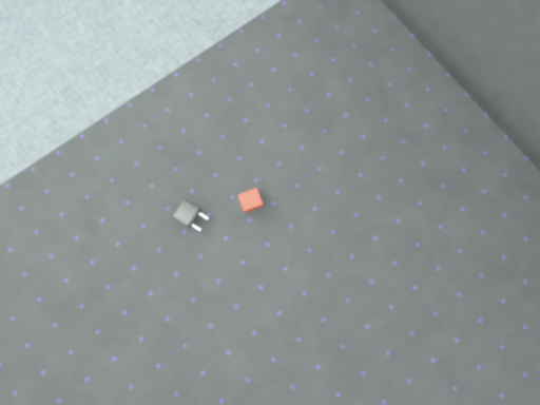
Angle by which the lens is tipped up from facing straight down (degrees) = 11
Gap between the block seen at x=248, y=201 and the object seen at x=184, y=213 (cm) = 5.0
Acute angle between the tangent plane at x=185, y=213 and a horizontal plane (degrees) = 0
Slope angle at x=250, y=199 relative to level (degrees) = 0
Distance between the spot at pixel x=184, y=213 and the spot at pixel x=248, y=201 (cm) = 9.2
